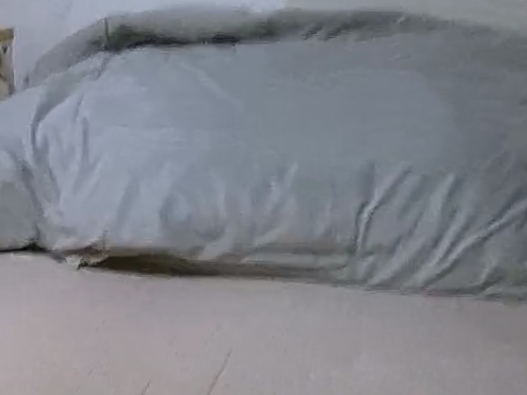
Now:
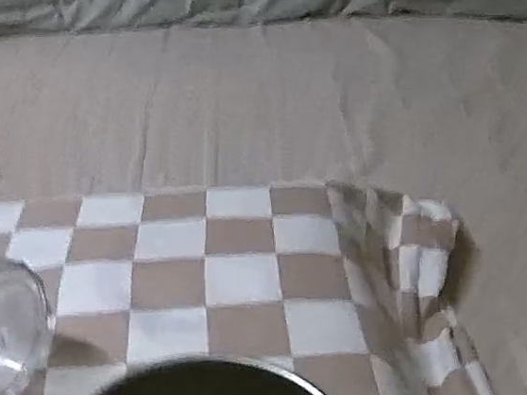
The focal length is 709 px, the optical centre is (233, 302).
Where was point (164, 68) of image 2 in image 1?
[473, 346]
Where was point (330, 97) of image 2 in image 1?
out of view
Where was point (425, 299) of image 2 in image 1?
out of view
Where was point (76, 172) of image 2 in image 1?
out of view
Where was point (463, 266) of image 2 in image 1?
out of view
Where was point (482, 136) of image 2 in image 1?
out of view
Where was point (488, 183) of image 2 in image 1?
out of view
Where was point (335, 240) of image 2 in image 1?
out of view
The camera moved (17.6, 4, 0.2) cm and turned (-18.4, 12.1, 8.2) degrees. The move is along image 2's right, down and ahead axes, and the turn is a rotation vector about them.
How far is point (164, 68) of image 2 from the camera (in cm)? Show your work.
Match in image 1: (473, 346)
Lens distortion: too large to triangulate
Depth ≈ 79.7 cm
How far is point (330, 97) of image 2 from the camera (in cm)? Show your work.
Match in image 1: out of view, so can't triangulate
Depth ≈ 73.1 cm
